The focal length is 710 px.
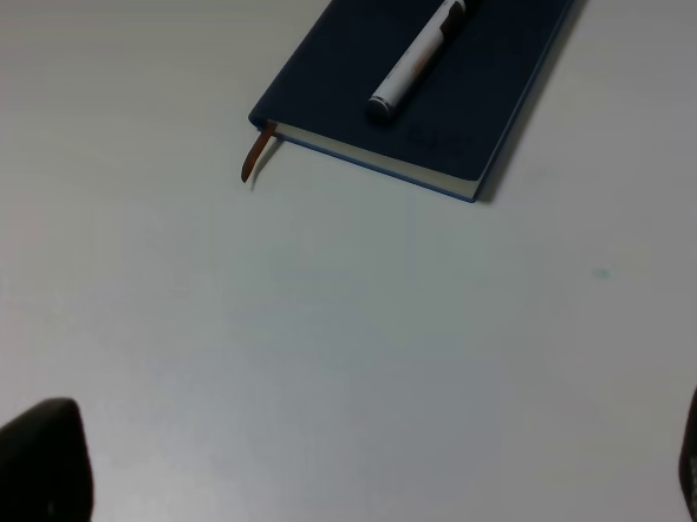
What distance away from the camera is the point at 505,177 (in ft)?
1.39

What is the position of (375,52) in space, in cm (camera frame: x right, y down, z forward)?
(1.7, -13.5, 46.6)

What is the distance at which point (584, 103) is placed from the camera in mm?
449

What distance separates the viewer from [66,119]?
0.47 m

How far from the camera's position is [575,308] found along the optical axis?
0.38 meters

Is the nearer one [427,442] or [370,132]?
[427,442]

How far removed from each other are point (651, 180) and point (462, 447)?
0.642 feet

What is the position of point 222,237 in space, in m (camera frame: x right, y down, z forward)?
(-0.073, -0.013, 0.415)

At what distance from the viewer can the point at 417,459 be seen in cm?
34.0

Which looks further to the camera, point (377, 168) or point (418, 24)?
point (418, 24)

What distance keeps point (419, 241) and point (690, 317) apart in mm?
145

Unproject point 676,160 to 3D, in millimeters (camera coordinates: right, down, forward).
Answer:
(192, -59, 421)

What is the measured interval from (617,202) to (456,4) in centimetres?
16.5

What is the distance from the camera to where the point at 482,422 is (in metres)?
0.35

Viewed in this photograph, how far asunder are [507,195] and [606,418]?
13.8 cm

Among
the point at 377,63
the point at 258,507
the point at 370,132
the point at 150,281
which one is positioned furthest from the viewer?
the point at 377,63

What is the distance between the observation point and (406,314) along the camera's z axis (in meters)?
0.38

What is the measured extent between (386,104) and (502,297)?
0.434 feet

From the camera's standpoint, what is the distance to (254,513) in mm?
333

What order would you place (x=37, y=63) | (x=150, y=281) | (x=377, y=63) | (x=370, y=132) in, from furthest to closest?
(x=37, y=63) > (x=377, y=63) > (x=370, y=132) > (x=150, y=281)

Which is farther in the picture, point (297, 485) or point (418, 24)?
point (418, 24)

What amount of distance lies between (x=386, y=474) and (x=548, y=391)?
0.09 meters

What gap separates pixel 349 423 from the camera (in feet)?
1.15
